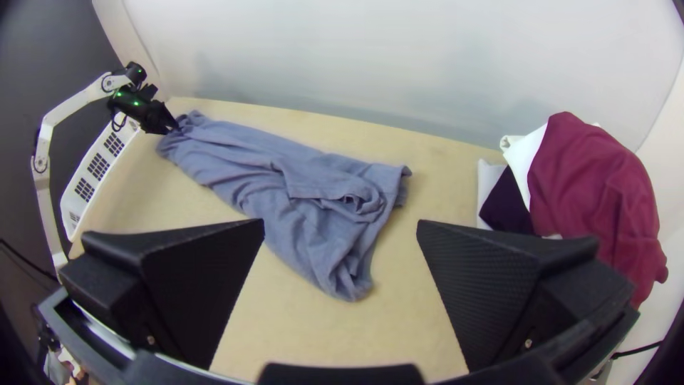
**Question:** Could you check if the shirt seen at column 286, row 185 is closer to the camera than 28cm?
**Answer:** Nope

**Question:** what is distance between the surface at column 270, row 117 and the surface at column 277, row 256
Answer in centimeters.
**Answer:** 32.0cm

**Question:** Please tell me the depth of the surface at column 279, row 59 as seen from the camera. Answer in centimeters.
**Answer:** 59.6cm

**Question:** Can you tell me whether the surface at column 270, row 117 or the surface at column 247, row 159 is closer to the camera?
**Answer:** The surface at column 247, row 159

**Question:** Which has the larger depth value, the surface at column 141, row 208 or the surface at column 277, row 256?
**Answer:** The surface at column 141, row 208

**Question:** please estimate depth for the surface at column 324, row 10
Answer in centimeters.
**Answer:** 44.2cm

**Question:** I'd like the distance from the camera to the surface at column 480, row 120. Answer in centimeters.
**Answer:** 50.0cm

**Question:** What is the Euclidean distance between the shirt seen at column 286, row 185 and the surface at column 480, row 120? Answer in centimeters.
**Answer:** 44.8cm

